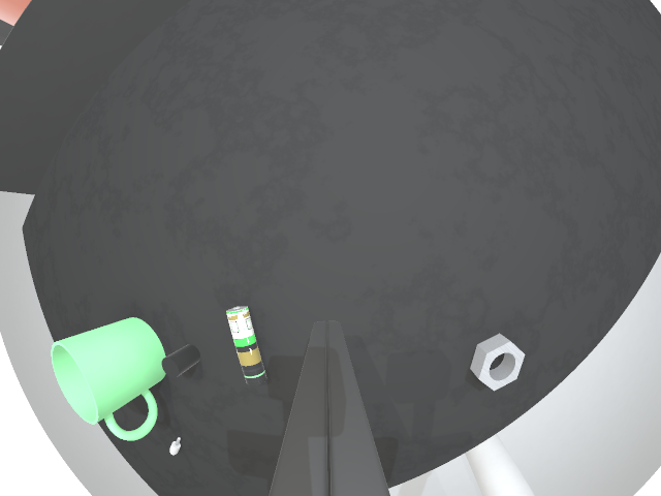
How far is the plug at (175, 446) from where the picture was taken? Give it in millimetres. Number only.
220
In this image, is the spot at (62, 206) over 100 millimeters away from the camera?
Yes.
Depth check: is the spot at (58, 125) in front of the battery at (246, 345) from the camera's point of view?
No.
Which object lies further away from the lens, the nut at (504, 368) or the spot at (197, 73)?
spot at (197, 73)
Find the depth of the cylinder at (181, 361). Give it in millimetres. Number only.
191
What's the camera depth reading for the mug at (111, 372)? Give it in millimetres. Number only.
152
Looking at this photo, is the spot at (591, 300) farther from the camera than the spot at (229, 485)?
No.
